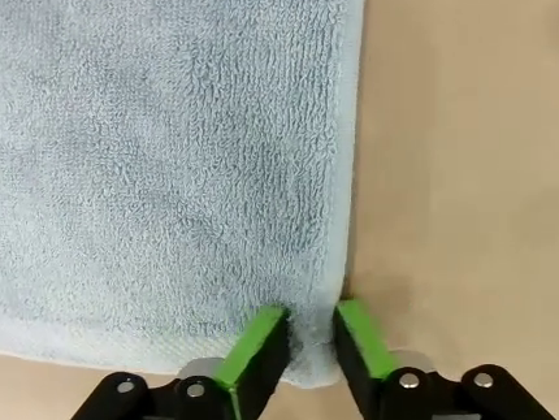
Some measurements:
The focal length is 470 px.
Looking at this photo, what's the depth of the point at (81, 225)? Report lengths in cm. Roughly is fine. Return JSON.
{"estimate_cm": 14}
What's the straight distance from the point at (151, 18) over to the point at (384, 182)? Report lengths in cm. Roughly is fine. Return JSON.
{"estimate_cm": 8}
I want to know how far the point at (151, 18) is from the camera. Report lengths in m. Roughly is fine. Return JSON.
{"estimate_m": 0.12}
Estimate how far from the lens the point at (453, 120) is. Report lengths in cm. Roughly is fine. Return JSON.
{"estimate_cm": 13}
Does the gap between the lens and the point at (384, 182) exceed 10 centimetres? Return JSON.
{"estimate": true}
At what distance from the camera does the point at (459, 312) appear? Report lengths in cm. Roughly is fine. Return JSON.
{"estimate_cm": 15}
